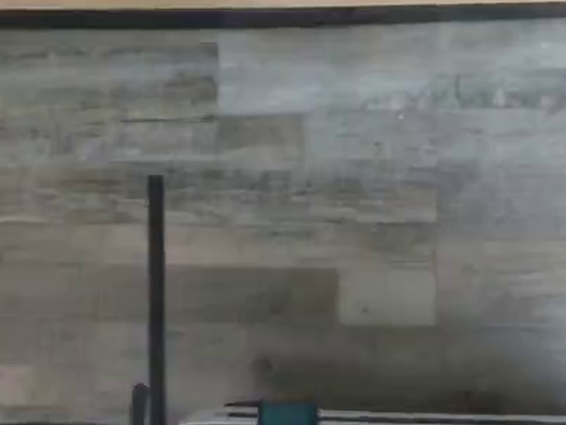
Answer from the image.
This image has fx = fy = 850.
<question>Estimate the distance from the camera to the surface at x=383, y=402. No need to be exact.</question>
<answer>927 mm.</answer>
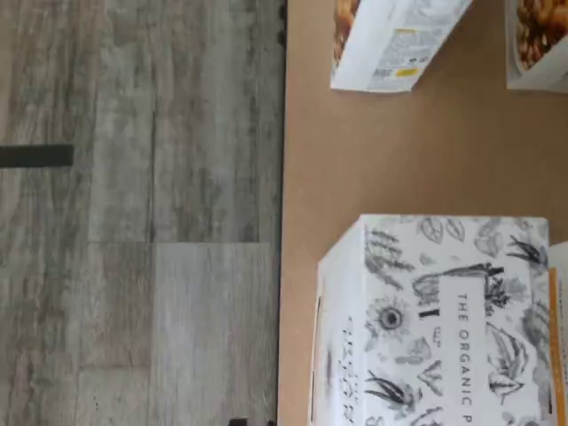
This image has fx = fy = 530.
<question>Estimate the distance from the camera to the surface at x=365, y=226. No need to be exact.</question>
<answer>182 mm.</answer>
